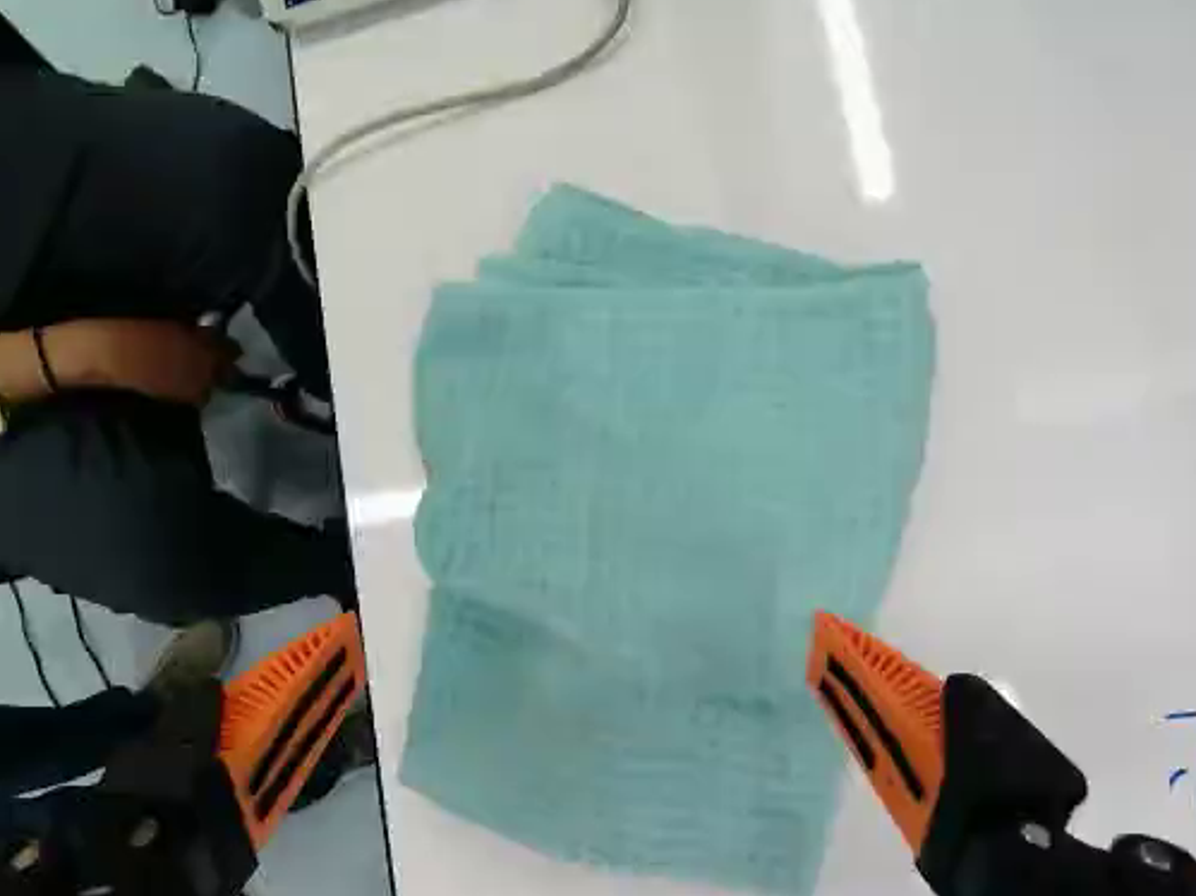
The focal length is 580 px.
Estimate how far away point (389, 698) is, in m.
0.232
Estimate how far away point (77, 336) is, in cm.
48.6
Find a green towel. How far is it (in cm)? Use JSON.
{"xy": [677, 418], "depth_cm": 21.3}
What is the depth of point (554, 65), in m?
0.248
